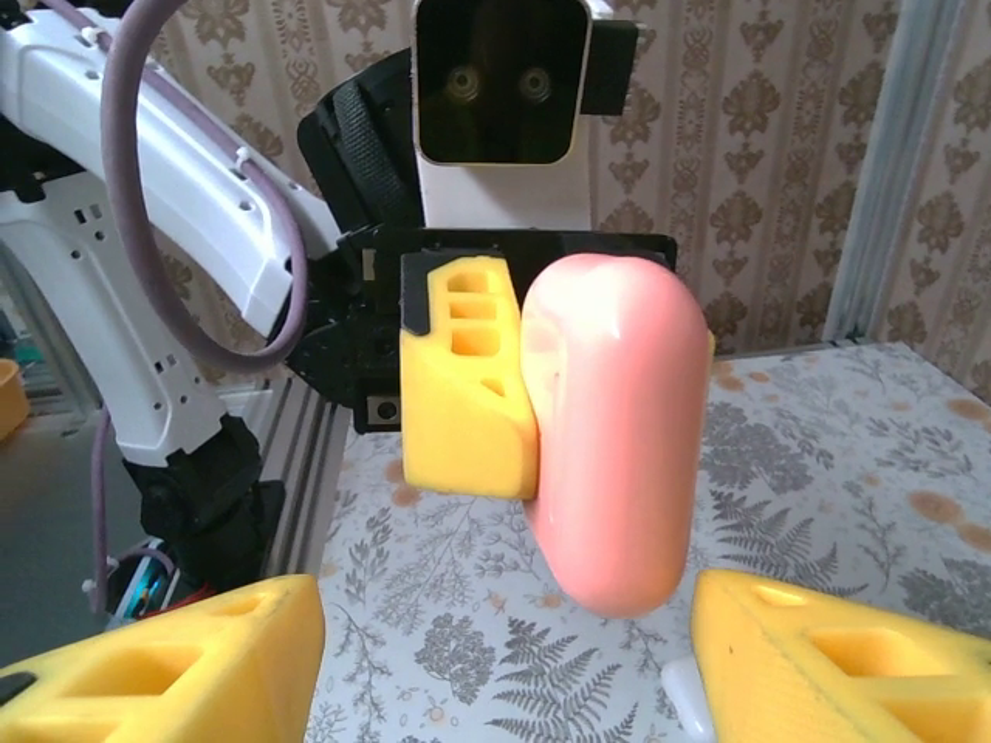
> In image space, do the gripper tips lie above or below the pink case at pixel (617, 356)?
below
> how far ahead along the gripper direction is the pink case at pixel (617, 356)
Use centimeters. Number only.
0.5
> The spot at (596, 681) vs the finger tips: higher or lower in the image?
lower
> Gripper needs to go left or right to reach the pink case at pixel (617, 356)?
right
